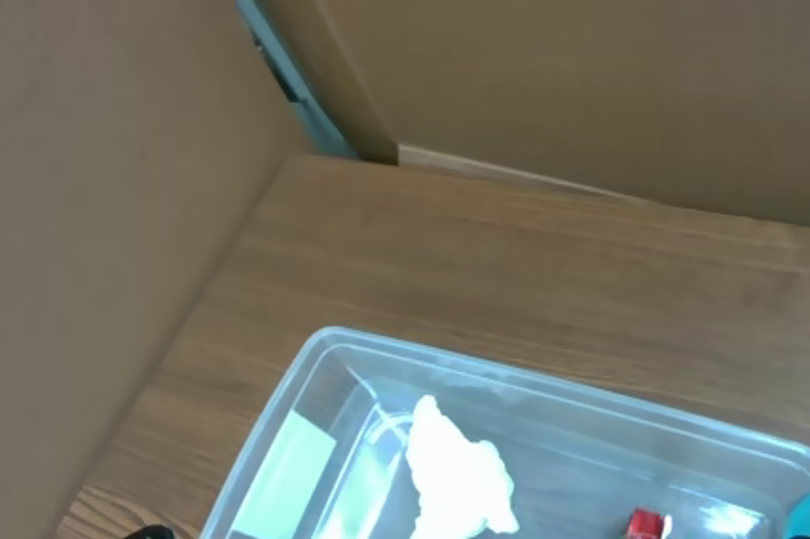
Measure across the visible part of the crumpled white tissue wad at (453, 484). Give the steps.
Physical size ~ 6.5 cm
Edges: (412, 482), (512, 489)
Size in pixels = sqrt((512 - 412)**2 + (489 - 482)**2) = 100 px
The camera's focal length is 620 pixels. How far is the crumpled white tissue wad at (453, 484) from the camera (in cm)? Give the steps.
Depth = focal length * physical size / size in pixels = 620 * 6.5 / 100 = 40.3 cm
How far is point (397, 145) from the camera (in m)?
0.672
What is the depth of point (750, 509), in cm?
38.2
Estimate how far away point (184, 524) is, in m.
0.485
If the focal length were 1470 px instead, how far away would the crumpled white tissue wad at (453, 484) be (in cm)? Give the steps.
Depth = focal length * physical size / size in pixels = 1470 * 6.5 / 100 = 95.5 cm
